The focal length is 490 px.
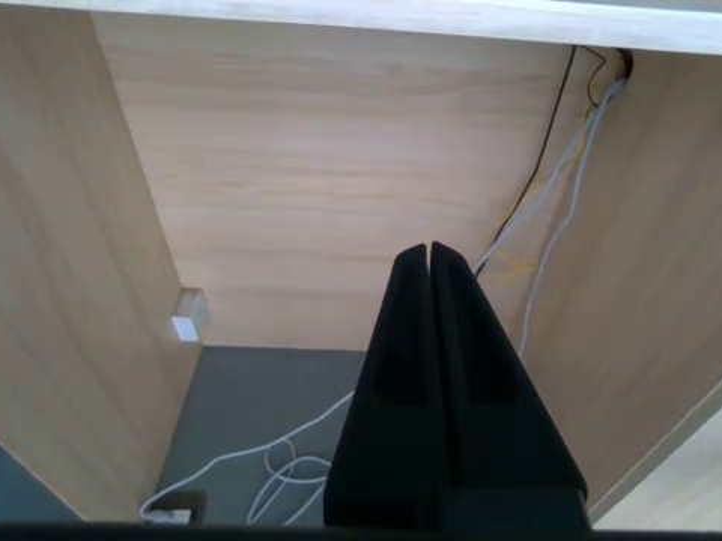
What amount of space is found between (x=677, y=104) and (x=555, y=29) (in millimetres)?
424

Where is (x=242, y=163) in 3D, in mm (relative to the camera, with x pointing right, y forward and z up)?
(-202, 857, 179)

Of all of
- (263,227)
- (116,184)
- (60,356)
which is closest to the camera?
(60,356)

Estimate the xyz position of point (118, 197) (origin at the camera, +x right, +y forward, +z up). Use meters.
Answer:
(-0.381, 0.802, 0.113)

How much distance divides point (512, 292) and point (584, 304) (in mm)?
271

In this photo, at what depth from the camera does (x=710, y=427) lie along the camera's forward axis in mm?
496

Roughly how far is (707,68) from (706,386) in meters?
0.338

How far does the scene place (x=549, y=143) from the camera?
78.9 cm

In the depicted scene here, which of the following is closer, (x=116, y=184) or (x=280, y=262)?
(x=116, y=184)

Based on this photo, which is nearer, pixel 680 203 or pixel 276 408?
pixel 680 203

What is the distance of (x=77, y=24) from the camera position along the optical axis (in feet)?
2.252

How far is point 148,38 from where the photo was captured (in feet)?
2.374

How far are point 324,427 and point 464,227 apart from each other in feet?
1.709

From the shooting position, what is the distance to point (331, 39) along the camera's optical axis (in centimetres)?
71.5

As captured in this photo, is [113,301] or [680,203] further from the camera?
[113,301]

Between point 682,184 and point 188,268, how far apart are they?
2.851ft

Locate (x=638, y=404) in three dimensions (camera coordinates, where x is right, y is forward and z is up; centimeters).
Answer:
(34.5, 60.5, -16.9)

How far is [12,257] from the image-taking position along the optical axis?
0.598 m

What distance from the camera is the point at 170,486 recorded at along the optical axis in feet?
3.301

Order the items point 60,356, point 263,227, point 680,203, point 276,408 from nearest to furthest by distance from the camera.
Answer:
point 680,203, point 60,356, point 263,227, point 276,408

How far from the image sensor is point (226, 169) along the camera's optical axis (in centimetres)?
86.8

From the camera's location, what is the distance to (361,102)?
0.775m

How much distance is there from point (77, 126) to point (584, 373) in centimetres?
80.6
